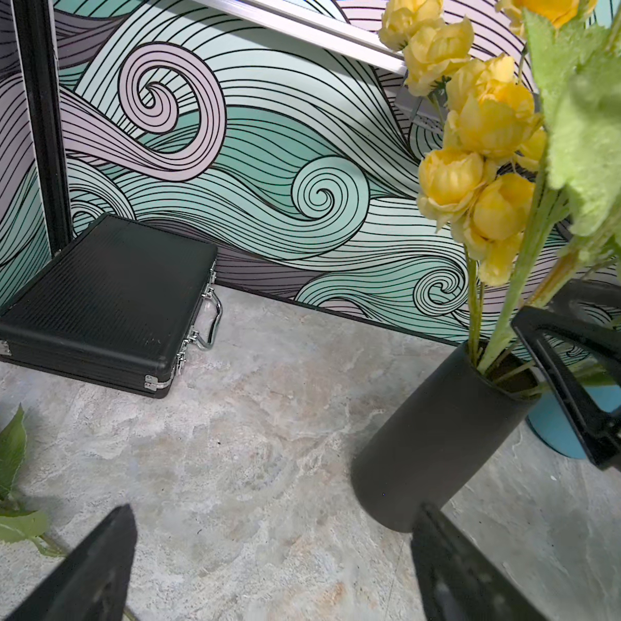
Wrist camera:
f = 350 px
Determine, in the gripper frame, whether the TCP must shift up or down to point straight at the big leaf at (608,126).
Up
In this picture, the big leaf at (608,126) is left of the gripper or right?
Right
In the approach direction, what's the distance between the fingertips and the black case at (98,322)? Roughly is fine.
32 cm
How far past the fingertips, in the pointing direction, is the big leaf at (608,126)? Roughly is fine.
11 cm
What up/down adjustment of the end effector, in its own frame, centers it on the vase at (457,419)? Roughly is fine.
Down by 13 cm
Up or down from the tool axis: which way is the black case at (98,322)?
Down
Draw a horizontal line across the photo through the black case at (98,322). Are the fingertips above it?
No
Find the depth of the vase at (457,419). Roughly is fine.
31 cm
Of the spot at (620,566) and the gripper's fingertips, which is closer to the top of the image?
The gripper's fingertips
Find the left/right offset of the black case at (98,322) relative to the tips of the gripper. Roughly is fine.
Left by 21 cm
